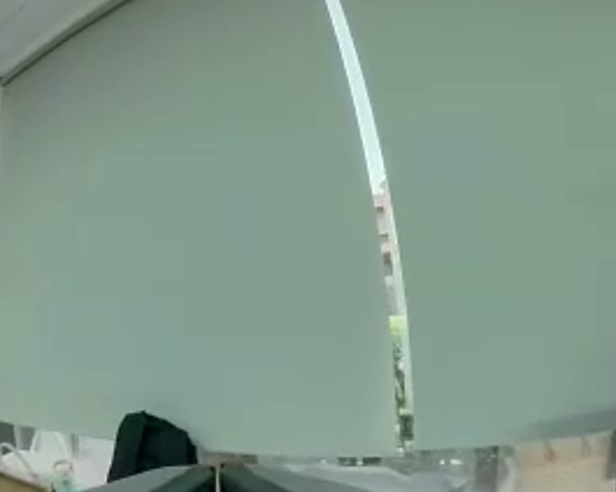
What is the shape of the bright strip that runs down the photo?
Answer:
It is long, narrow and slightly curved.
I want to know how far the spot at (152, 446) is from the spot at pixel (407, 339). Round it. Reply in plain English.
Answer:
Best guess: 30 inches.
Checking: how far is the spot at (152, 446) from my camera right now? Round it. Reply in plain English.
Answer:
Roughly 33 inches.
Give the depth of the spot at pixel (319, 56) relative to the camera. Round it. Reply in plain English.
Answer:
The camera is 41 inches from the spot at pixel (319, 56).
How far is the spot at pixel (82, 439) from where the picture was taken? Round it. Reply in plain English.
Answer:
I'd estimate 37 inches.
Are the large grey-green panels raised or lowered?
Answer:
Lowered
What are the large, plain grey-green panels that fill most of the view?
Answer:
They appear to be window blinds.
